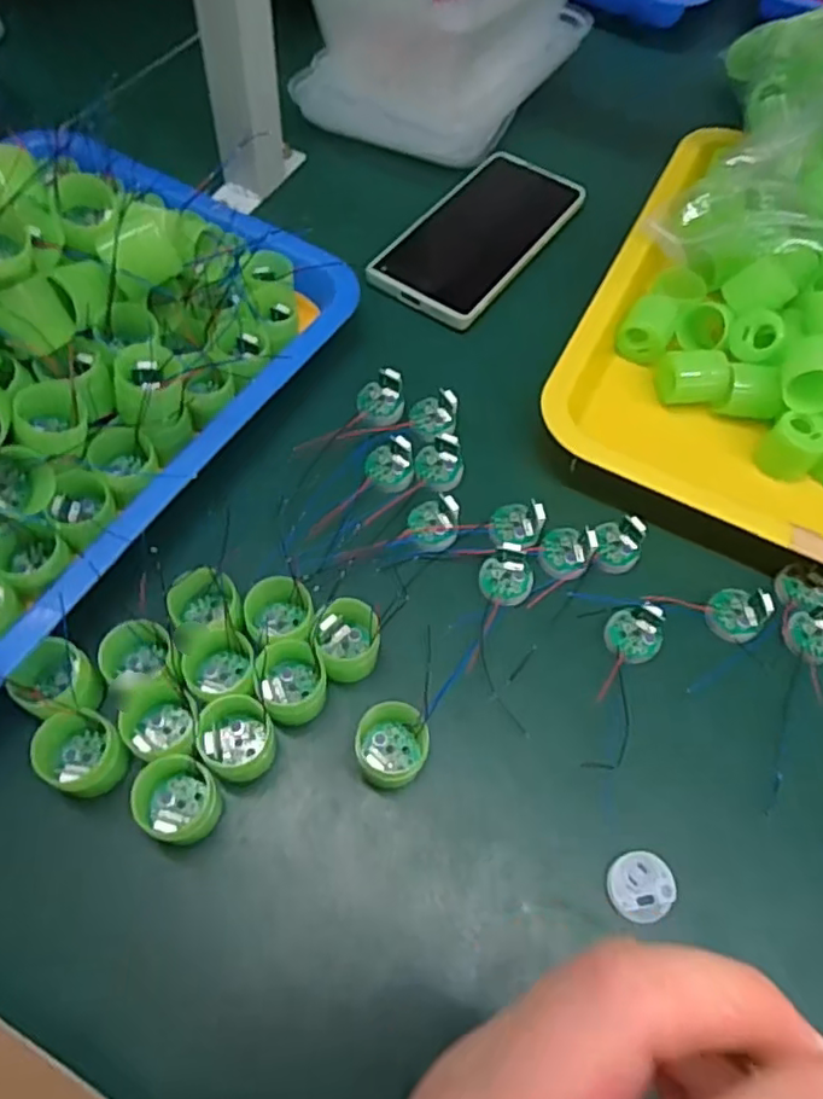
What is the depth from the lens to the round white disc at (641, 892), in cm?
29.0
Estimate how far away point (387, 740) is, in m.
0.29
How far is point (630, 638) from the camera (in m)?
0.33
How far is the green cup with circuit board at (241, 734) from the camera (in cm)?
30.1
